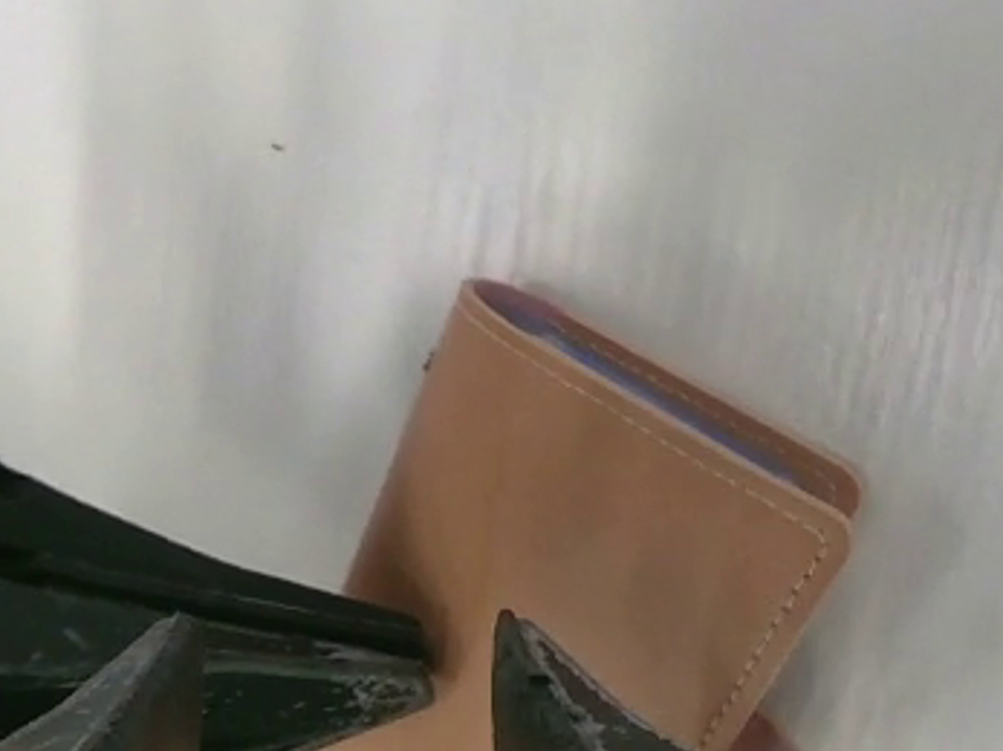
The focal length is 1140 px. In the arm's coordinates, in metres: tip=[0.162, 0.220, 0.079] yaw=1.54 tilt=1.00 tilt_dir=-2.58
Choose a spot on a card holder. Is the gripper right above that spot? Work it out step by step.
Card holder: pixel (570, 486)
Where the gripper would land: (540, 591)
Gap right in the picture ≈ 0.005 m
Gap up in the picture ≈ 0.018 m
Picture right, in the arm's axes = (cos(yaw), sin(yaw)) = (cos(1.54), sin(1.54)) = (0.031, 1.000)
Picture up, in the arm's axes = (-sin(yaw), cos(yaw)) = (-1.000, 0.031)
Move = gap right × picture right + gap up × picture up = 0.005 × (0.031, 1.000) + 0.018 × (-1.000, 0.031) = (-0.018, 0.006) m
Goal = tip + move = (0.162, 0.220) + (-0.018, 0.006) = (0.144, 0.226) m
Distance to move = √((-0.018)² + 0.006²) = 0.019 m
Lined up (within 0.02 m)? 0.019 < 0.02, so yes
